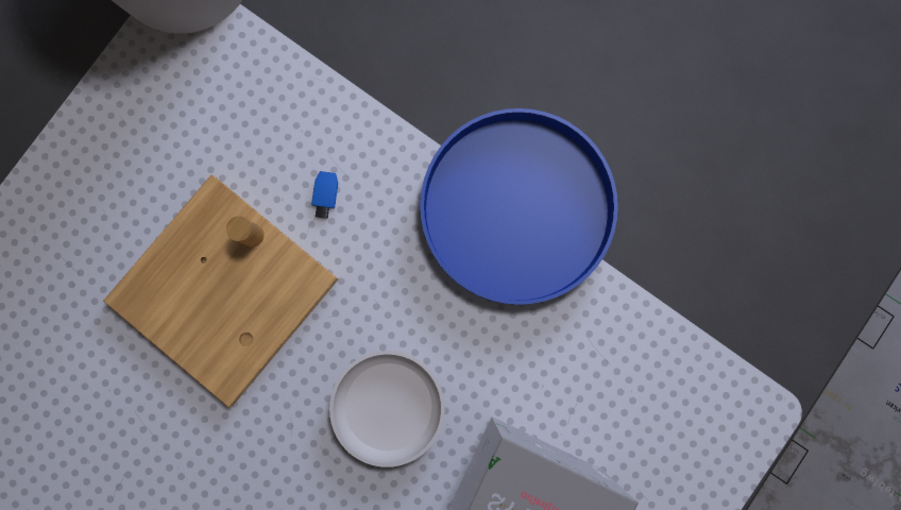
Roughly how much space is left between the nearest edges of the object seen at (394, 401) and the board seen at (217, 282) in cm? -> 4
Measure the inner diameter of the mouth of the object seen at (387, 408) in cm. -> 7
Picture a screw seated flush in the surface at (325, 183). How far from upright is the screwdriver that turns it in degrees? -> 2
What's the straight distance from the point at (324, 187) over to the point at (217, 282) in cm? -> 9
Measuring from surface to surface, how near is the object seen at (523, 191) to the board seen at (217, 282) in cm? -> 6
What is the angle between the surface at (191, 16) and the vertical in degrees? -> 4
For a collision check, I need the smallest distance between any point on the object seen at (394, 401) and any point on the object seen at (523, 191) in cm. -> 5
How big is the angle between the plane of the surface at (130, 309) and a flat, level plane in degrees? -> 0
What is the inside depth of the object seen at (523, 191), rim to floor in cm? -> 2
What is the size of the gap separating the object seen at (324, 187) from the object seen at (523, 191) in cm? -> 5
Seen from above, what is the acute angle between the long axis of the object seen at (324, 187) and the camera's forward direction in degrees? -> 8
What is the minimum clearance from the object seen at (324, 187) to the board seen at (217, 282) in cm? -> 2
